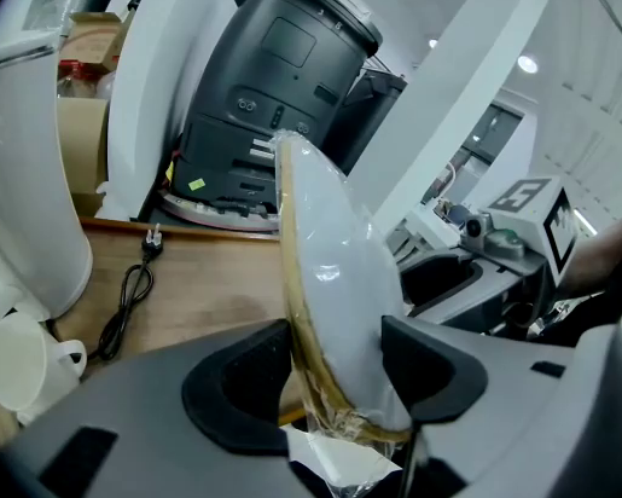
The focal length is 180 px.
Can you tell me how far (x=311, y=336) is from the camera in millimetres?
90

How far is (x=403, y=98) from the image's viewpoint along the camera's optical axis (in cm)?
50.2

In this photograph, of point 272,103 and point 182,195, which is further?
point 182,195

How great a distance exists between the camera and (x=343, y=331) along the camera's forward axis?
9.4cm

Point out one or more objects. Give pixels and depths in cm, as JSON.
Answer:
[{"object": "dark grey machine", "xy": [274, 86], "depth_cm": 47.9}]

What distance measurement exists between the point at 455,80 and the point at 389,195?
474 millimetres

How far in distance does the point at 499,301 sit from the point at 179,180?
894mm

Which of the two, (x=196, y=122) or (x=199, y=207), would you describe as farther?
(x=199, y=207)

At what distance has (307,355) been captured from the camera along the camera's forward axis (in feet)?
0.299

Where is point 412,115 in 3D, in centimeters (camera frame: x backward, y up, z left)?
(-48.3, 47.5, -34.8)

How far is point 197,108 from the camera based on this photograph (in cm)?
47.8

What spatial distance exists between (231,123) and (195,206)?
0.358 meters

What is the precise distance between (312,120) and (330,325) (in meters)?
0.765

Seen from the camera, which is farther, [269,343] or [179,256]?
[179,256]

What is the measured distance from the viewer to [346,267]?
105 millimetres

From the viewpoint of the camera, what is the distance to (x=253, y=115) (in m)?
0.530

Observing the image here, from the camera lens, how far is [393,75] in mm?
648

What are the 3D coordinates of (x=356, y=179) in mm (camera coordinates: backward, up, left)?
(-707, 291, -187)
